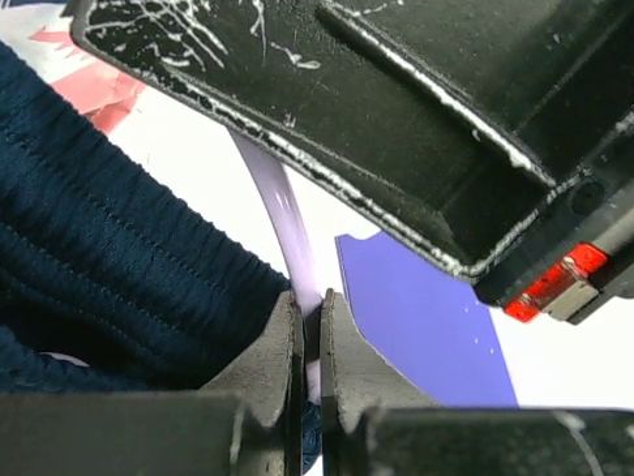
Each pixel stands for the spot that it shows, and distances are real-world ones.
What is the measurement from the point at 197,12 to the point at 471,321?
814 millimetres

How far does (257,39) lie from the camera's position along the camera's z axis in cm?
7.1

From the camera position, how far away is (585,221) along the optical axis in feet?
0.277

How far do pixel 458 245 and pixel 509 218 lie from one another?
11 millimetres

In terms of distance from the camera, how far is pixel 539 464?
31mm

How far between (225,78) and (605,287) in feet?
0.253

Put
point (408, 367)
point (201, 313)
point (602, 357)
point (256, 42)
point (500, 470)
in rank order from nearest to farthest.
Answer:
point (500, 470), point (256, 42), point (201, 313), point (408, 367), point (602, 357)

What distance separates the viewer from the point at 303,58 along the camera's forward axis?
74 mm

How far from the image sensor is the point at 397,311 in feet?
2.458

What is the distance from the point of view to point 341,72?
75 mm

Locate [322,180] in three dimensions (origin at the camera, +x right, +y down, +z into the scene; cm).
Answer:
(0.1, -0.9, 8.3)

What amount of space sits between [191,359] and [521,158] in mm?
105

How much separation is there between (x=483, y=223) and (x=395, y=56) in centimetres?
3.7

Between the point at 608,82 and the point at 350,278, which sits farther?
the point at 350,278

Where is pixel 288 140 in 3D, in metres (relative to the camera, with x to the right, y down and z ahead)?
(-0.004, -0.015, 0.080)

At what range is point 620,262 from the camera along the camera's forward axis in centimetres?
9.3

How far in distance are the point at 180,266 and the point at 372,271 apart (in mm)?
631

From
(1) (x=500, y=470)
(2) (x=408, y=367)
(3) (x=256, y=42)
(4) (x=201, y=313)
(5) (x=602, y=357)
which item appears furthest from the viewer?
(5) (x=602, y=357)

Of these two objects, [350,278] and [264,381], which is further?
[350,278]

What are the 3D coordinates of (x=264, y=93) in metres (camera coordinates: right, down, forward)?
(-0.008, -0.022, 0.077)

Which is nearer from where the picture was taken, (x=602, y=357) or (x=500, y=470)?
(x=500, y=470)

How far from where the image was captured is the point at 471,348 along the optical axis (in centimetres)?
78.9

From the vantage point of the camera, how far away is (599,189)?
83 millimetres
